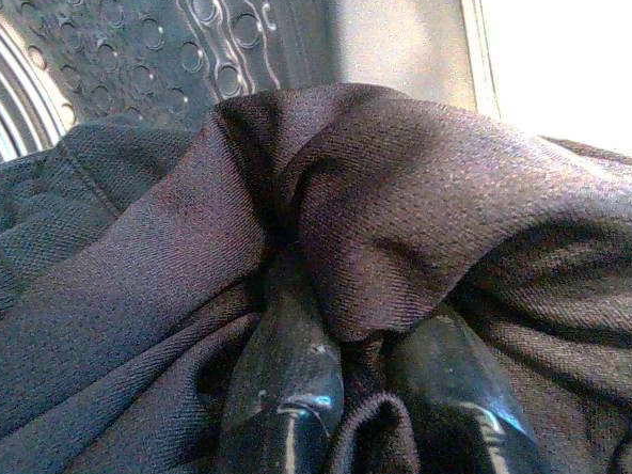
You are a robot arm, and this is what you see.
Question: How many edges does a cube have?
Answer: 12 edges

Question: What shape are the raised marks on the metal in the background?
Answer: They're round, like small circles.

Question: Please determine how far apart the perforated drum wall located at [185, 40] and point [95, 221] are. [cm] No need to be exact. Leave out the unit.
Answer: 27

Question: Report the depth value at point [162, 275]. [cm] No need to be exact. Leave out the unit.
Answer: 8

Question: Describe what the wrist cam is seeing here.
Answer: Two glossy black gripper fingers are pressed into dark fabric, with a dimpled metal surface like a washer drum behind it.

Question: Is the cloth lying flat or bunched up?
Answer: bunched up

